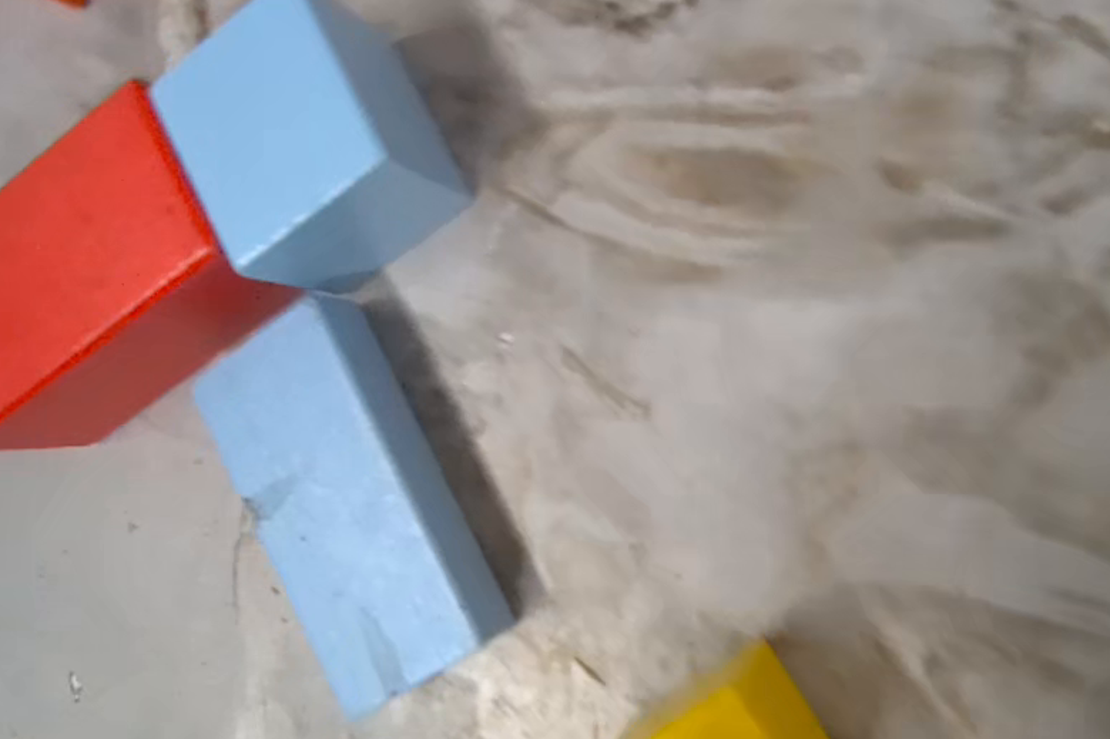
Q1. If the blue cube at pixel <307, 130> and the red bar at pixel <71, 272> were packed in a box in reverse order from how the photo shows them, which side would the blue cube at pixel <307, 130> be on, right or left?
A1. left

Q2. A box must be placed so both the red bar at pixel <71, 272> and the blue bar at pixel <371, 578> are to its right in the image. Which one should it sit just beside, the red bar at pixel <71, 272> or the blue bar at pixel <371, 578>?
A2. the red bar

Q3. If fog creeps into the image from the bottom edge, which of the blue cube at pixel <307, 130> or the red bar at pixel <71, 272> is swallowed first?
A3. the red bar

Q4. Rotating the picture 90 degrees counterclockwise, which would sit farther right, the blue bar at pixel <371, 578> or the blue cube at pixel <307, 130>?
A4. the blue bar

